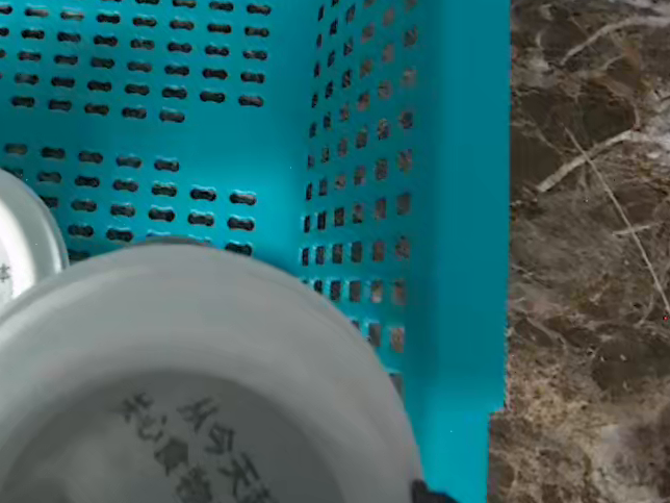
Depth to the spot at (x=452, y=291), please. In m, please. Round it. It's 0.17m away.
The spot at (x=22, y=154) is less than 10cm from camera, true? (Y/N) N
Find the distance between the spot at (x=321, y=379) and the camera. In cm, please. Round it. I'd estimate 9cm.
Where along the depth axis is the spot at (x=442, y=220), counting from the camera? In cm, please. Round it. Approximately 18cm.
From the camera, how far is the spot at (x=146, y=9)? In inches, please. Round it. Estimated at 10in.
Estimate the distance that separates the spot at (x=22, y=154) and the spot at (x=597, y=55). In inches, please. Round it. Estimated: 9in.
